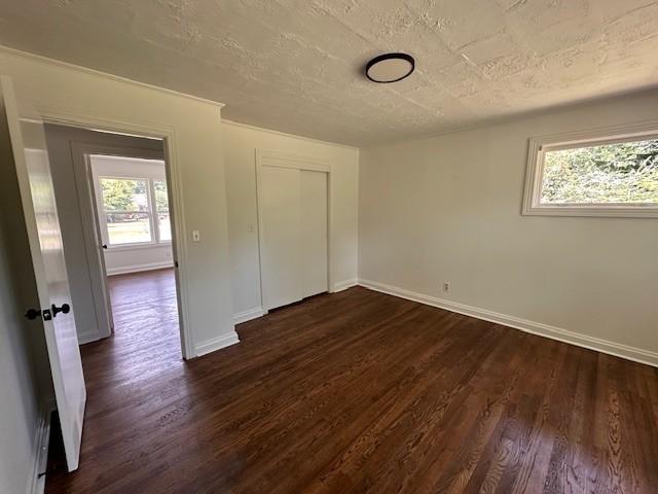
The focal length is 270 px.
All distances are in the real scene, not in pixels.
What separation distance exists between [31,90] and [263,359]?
2576mm

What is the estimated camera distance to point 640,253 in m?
2.48

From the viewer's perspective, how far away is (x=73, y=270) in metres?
2.83

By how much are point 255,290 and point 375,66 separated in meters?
2.80

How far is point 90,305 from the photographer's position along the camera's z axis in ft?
9.68

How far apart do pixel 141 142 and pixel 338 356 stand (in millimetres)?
3310

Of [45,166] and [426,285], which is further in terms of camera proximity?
[426,285]

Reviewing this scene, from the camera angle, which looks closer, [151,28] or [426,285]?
[151,28]

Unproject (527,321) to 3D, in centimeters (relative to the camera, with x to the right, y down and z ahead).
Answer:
(230, 86, 315)

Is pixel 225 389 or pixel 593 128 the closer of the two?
pixel 225 389

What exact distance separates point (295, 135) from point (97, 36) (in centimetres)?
231

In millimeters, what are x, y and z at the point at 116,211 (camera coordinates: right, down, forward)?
(-4694, -784, 6008)

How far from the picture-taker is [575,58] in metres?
1.71

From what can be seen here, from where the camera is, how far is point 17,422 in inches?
52.8

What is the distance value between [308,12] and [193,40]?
2.28 feet

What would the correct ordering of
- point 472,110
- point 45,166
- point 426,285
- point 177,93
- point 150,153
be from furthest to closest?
point 426,285 → point 150,153 → point 472,110 → point 177,93 → point 45,166

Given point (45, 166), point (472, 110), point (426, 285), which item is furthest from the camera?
point (426, 285)

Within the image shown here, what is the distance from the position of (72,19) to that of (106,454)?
7.78ft

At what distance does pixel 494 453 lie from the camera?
5.36ft

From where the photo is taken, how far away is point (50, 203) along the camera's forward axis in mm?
1821

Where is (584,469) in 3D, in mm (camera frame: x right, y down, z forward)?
(1437, 1252, 1528)

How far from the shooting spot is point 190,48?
1602mm

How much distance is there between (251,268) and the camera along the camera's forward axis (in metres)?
3.47
